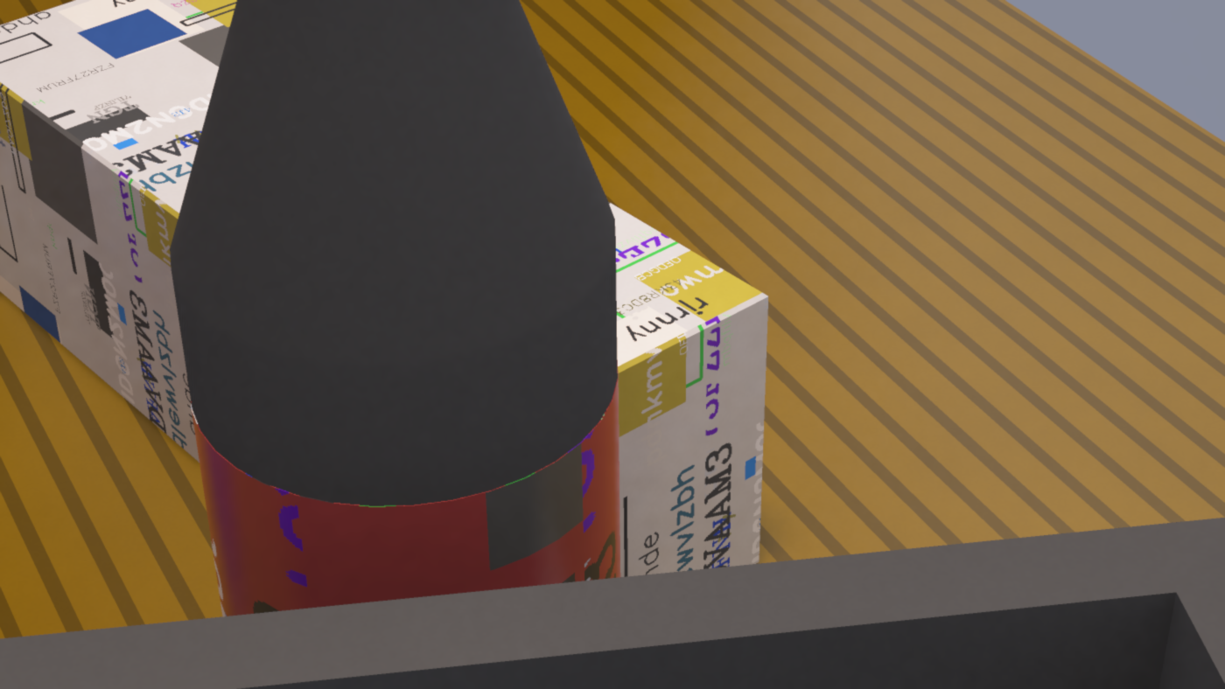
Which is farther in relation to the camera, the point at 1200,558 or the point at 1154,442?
the point at 1154,442

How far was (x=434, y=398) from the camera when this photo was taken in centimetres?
27.3

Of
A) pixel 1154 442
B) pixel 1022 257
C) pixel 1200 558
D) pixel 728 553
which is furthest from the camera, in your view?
pixel 1022 257

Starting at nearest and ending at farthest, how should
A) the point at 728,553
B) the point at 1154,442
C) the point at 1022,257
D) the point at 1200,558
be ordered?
1. the point at 1200,558
2. the point at 728,553
3. the point at 1154,442
4. the point at 1022,257

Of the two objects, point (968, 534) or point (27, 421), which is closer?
point (968, 534)

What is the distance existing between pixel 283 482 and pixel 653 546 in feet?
0.480

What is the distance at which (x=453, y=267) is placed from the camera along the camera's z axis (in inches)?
10.55

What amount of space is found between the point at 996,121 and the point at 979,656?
1.191ft

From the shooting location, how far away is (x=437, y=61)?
26.2 centimetres

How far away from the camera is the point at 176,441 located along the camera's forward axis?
48.3 cm

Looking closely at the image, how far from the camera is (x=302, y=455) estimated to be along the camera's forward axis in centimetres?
28.0

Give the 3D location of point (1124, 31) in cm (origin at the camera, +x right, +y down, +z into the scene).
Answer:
(57.4, -35.1, 243.5)

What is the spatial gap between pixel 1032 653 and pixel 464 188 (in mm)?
88

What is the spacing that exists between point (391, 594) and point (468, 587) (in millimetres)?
10

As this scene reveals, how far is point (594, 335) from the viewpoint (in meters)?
0.288

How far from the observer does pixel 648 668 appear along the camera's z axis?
25.0cm

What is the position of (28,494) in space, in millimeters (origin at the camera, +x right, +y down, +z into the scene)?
(-126, 32, 469)

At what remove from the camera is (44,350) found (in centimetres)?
51.4

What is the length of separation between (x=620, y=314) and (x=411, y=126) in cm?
14.6

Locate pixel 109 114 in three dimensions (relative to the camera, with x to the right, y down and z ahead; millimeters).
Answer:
(-109, -50, 470)

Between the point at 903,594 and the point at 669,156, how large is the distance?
1.121 ft

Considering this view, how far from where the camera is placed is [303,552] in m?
0.290
